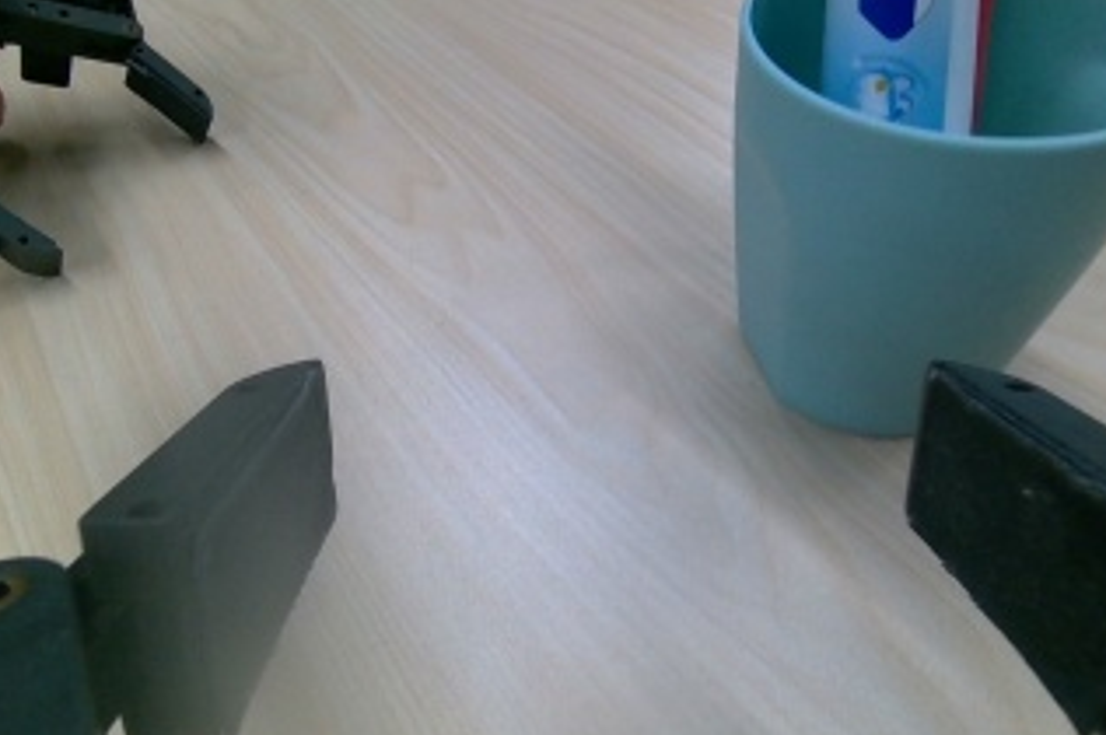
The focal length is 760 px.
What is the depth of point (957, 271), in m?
0.15
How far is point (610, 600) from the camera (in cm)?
18.4
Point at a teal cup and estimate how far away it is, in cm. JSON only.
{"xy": [918, 236], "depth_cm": 14.2}
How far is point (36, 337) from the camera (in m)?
0.27
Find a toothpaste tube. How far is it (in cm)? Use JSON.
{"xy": [908, 1], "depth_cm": 14.9}
